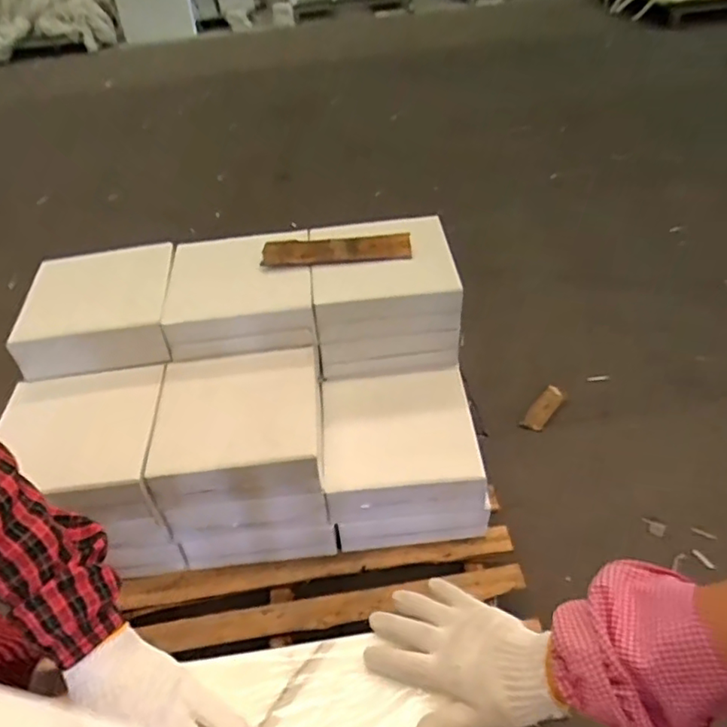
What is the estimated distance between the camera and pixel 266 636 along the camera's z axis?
3.816 ft

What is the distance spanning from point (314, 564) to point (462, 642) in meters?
0.82

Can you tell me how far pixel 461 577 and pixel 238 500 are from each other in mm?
482

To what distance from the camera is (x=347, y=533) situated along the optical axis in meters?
1.24

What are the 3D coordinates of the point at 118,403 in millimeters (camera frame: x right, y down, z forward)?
(-508, 82, 1223)

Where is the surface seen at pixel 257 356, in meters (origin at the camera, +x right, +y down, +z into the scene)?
(-0.241, -0.016, 1.338)

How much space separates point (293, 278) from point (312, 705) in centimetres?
102.9

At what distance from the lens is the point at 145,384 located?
1338 mm

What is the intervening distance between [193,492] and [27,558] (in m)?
0.63

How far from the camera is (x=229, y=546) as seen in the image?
4.050ft

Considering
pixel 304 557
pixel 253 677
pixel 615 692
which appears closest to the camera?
pixel 615 692

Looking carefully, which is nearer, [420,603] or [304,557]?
[420,603]

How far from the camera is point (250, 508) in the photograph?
1158 mm

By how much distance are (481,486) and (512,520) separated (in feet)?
1.04

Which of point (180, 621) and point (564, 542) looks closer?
point (180, 621)

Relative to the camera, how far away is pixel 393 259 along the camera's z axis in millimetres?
1382

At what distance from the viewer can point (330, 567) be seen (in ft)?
4.22

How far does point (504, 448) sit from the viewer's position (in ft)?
5.34

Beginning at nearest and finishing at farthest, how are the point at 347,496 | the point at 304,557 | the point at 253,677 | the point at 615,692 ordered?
the point at 615,692 < the point at 253,677 < the point at 347,496 < the point at 304,557

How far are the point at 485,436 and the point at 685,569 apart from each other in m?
0.56

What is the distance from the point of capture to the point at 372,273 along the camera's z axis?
4.529 ft

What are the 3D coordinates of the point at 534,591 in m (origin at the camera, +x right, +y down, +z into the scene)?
(0.394, 0.525, 1.357)

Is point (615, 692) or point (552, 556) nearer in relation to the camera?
point (615, 692)
